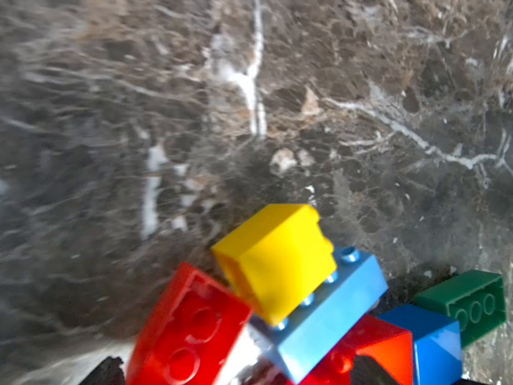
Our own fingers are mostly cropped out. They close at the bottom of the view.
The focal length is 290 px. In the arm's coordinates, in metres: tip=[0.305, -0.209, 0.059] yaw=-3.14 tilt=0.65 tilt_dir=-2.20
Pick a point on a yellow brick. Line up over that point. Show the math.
Yellow brick: at (275, 260)
Going straight down, the gripper lands at: (209, 341)
Offset right in the image: about 0.024 m
Offset up in the image: about 0.031 m
Image right, in the arm's axes = (cos(yaw), sin(yaw)) = (cos(-3.14), sin(-3.14)) = (-1.000, -0.002)
Image up, in the arm's axes = (-sin(yaw), cos(yaw)) = (0.002, -1.000)
Move = offset right * image right + offset up * image up = 0.024 * (-1.000, -0.002) + 0.031 * (0.002, -1.000) = (-0.024, -0.031) m
Target = tip + move = (0.305, -0.209) + (-0.024, -0.031) = (0.281, -0.240) m
Distance to move = sqrt((-0.024)^2 + (-0.031)^2) = 0.039 m
Lined up already (within 0.02 m)? 0.039 >= 0.02, so no
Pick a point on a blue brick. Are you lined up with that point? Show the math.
Blue brick: at (436, 331)
Going straight down, the gripper lands at: (209, 341)
Offset right in the image: about 0.128 m
Offset up in the image: about -0.012 m, after correcting for the viewing angle (in raw pixels, the point is above the landing spot)
Image right, in the arm's axes = (cos(yaw), sin(yaw)) = (cos(-3.14), sin(-3.14)) = (-1.000, -0.002)
Image up, in the arm's axes = (-sin(yaw), cos(yaw)) = (0.002, -1.000)
Move = offset right * image right + offset up * image up = 0.128 * (-1.000, -0.002) + (-0.012) * (0.002, -1.000) = (-0.128, 0.012) m
Target = tip + move = (0.305, -0.209) + (-0.128, 0.012) = (0.177, -0.197) m
Distance to move = sqrt((-0.128)^2 + 0.012^2) = 0.129 m
Lined up (within 0.02 m)? 0.129 >= 0.02, so no
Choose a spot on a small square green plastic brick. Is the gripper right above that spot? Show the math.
Small square green plastic brick: at (468, 297)
Going straight down, the gripper lands at: (209, 341)
Offset right in the image: about 0.180 m
Offset up in the image: about -0.002 m
Image right, in the arm's axes = (cos(yaw), sin(yaw)) = (cos(-3.14), sin(-3.14)) = (-1.000, -0.002)
Image up, in the arm's axes = (-sin(yaw), cos(yaw)) = (0.002, -1.000)
Move = offset right * image right + offset up * image up = 0.180 * (-1.000, -0.002) + (-0.002) * (0.002, -1.000) = (-0.180, 0.002) m
Target = tip + move = (0.305, -0.209) + (-0.180, 0.002) = (0.125, -0.207) m
Distance to move = sqrt((-0.180)^2 + 0.002^2) = 0.180 m
Lined up (within 0.02 m)? 0.180 >= 0.02, so no
